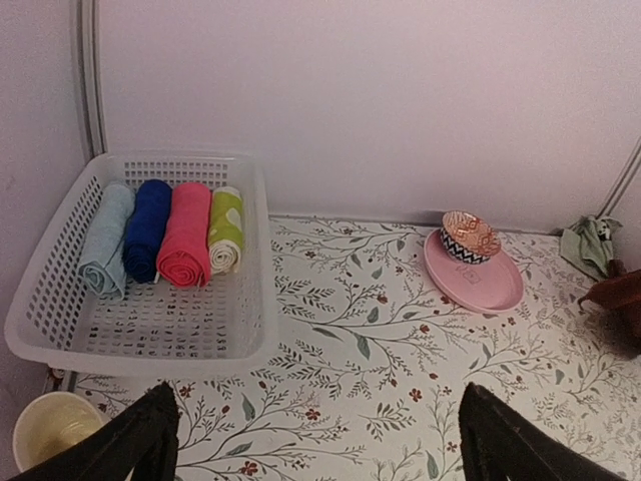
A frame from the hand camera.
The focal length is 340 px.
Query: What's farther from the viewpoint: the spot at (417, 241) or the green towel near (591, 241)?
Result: green towel near (591, 241)
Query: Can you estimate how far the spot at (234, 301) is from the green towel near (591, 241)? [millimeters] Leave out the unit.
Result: 891
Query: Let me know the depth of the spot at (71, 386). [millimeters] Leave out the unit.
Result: 285
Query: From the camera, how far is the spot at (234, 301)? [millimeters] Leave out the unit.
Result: 416
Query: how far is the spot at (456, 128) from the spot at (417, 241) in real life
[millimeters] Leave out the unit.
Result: 210
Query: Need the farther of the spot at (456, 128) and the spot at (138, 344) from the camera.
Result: spot at (456, 128)
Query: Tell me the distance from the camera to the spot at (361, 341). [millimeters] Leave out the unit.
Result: 416
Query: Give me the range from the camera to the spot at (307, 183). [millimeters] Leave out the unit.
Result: 566
